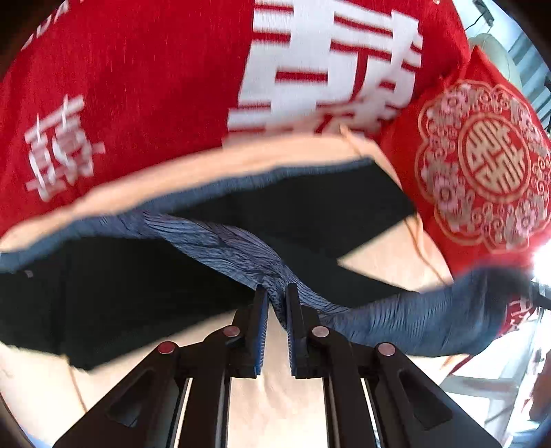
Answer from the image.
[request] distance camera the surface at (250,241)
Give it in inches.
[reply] 6.7in
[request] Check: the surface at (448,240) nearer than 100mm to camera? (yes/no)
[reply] no
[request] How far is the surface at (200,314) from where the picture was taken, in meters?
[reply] 0.213m
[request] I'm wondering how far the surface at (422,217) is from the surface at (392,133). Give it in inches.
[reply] 7.0in
